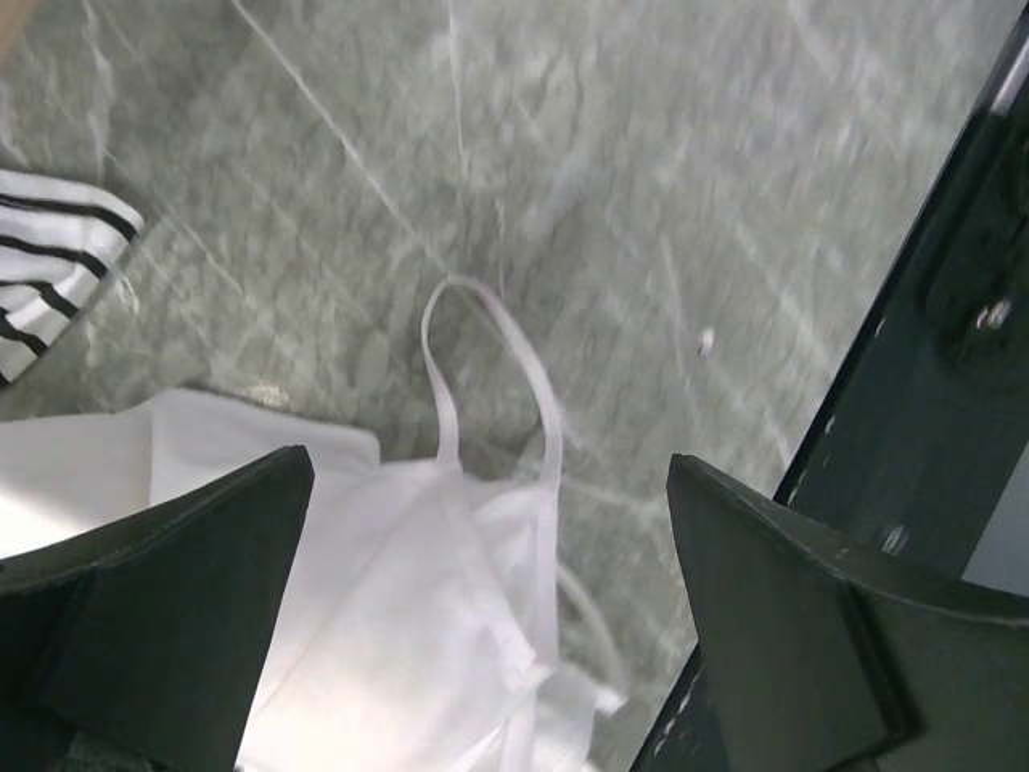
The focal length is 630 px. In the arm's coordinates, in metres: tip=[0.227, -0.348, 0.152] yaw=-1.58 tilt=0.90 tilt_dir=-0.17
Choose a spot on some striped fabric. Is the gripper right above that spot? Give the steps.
Striped fabric: at (66, 232)
Spot straight below the gripper: (438, 429)
Gap right in the image ≈ -0.146 m
Gap up in the image ≈ 0.077 m
Image right, in the arm's axes = (cos(yaw), sin(yaw)) = (cos(-1.58), sin(-1.58)) = (-0.009, -1.000)
Image up, in the arm's axes = (-sin(yaw), cos(yaw)) = (1.000, -0.009)
Move = gap right × image right + gap up × image up = -0.146 × (-0.009, -1.000) + 0.077 × (1.000, -0.009) = (0.078, 0.145) m
Target = tip + move = (0.227, -0.348) + (0.078, 0.145) = (0.305, -0.203) m
Length of the move = √(0.078² + 0.145²) = 0.165 m
Lined up (within 0.02 m)? 0.165 ≥ 0.02, so no
